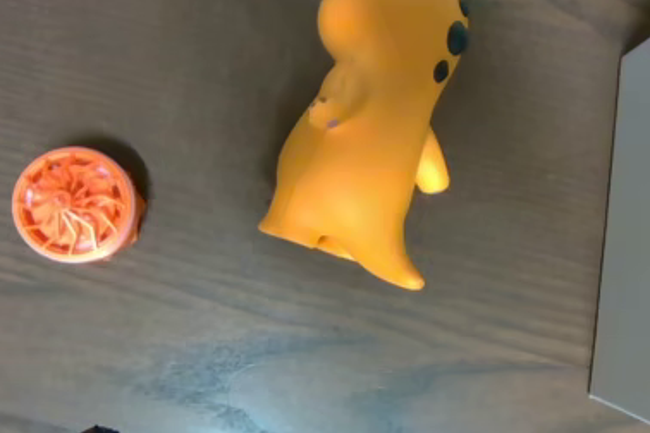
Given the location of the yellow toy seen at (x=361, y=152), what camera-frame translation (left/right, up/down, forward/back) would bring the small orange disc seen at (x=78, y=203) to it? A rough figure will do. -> 13 cm right / 2 cm up / 3 cm back
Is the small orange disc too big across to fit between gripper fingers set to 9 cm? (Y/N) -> N
